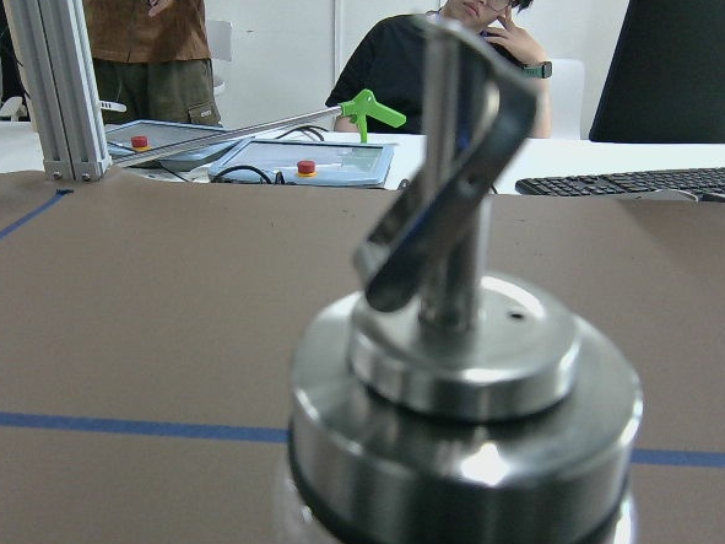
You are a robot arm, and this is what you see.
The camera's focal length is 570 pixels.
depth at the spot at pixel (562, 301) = 43.5 cm
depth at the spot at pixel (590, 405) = 14.3 cm
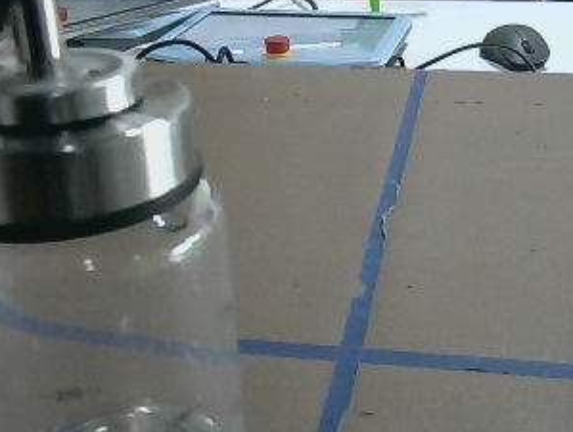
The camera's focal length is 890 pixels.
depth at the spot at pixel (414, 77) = 70.8 cm
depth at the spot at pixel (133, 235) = 16.6 cm
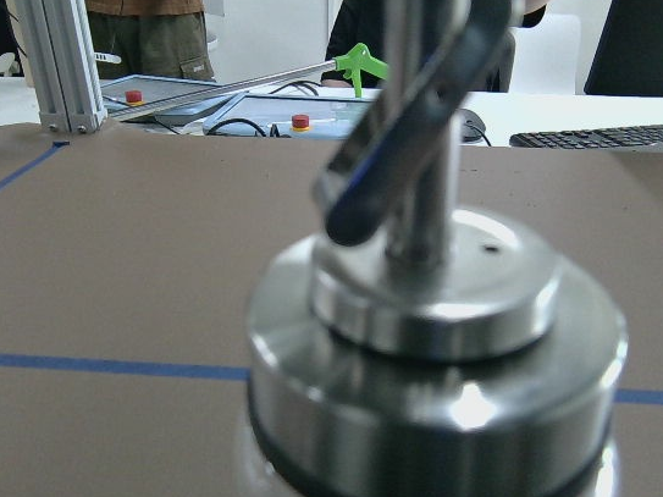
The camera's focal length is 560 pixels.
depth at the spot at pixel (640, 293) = 37.9 cm
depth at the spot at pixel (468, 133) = 96.4 cm
